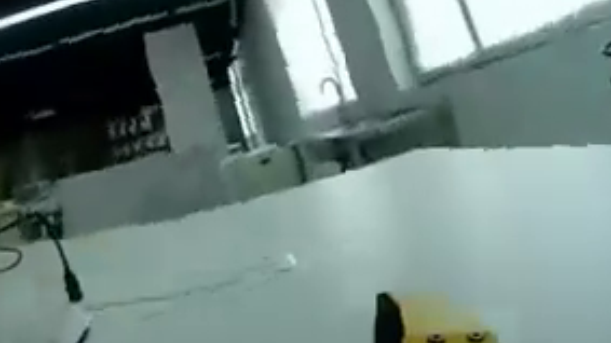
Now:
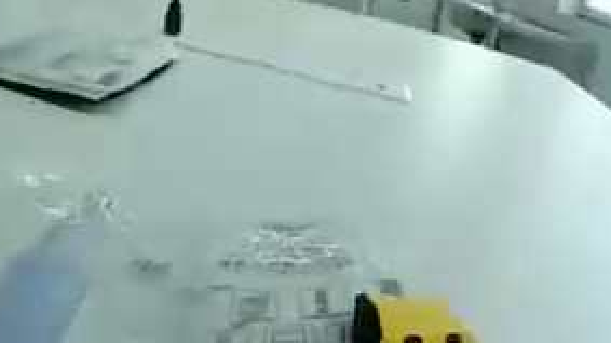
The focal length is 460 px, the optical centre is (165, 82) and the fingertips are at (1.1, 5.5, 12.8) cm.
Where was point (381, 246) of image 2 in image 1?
out of view
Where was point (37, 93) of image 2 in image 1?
out of view
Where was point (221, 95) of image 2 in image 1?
[146, 335]
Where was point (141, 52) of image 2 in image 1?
[62, 327]
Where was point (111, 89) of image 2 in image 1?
out of view
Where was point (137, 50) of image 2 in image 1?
[58, 326]
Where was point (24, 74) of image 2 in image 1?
out of view
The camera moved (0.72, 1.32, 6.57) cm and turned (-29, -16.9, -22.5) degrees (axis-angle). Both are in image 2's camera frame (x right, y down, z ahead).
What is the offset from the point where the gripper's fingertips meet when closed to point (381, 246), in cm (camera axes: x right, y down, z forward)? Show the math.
Same point in image 1: out of view, so can't triangulate
Estimated depth ≈ 17.8 cm
Right of the camera ≈ 9.5 cm
Down from the camera ≈ 7.3 cm
Offset = (right, down, depth) − fingertips = (9.5, 7.3, 17.8) − (1.1, 5.5, 12.8) = (8.4, 1.8, 5.0) cm
Between the fingers? no
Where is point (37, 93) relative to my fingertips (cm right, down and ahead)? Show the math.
Same point in image 1: out of view, so can't triangulate
Estimated depth ≈ 30.1 cm
Right of the camera ≈ -8.6 cm
Down from the camera ≈ 0.8 cm
Offset = (right, down, depth) − fingertips = (-8.6, 0.8, 30.1) − (1.1, 5.5, 12.8) = (-9.7, -4.7, 17.3) cm
Between the fingers? no
